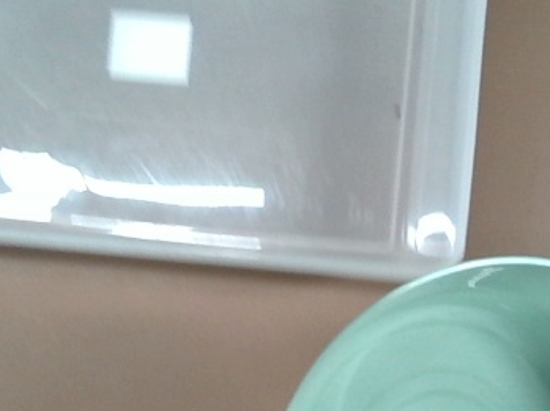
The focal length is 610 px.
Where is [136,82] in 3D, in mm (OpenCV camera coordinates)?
(-78, -68, 359)

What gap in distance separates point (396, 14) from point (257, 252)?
0.155m

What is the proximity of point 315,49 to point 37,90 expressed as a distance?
15.9 centimetres

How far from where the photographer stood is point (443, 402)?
0.179 meters

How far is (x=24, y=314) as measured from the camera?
0.346 metres

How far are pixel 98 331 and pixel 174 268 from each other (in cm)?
5.5

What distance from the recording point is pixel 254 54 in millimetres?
358

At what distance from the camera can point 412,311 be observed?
0.170 meters

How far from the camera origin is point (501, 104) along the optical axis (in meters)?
0.343

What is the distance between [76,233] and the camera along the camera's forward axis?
1.151ft

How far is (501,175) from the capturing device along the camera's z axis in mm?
339

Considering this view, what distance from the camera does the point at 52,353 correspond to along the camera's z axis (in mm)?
343

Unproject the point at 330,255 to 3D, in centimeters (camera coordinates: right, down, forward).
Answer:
(3.1, 2.9, 34.1)

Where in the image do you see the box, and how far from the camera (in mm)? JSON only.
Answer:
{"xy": [178, 68], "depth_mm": 359}

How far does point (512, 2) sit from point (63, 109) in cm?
25.9
